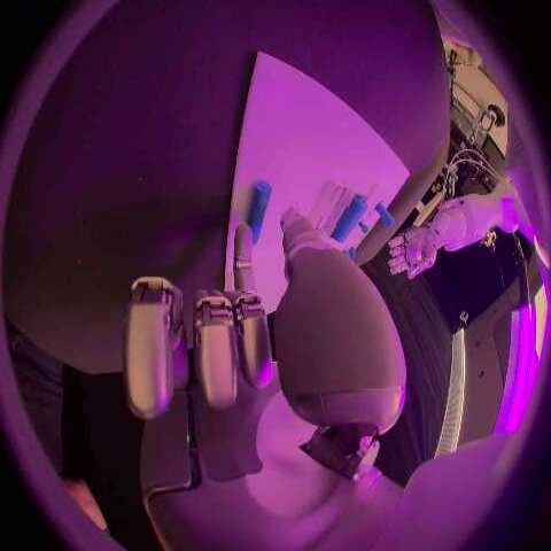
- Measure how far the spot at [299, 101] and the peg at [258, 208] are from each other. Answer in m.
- Looks like 0.075 metres.
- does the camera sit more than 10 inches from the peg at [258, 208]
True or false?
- False
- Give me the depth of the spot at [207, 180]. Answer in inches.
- The spot at [207, 180] sits about 4.1 inches away.
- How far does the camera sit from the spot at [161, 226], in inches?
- That's 4.2 inches.
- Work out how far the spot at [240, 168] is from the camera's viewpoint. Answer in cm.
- Roughly 10.6 centimetres from the viewpoint.
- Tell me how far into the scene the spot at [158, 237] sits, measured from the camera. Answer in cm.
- Around 11.0 centimetres.
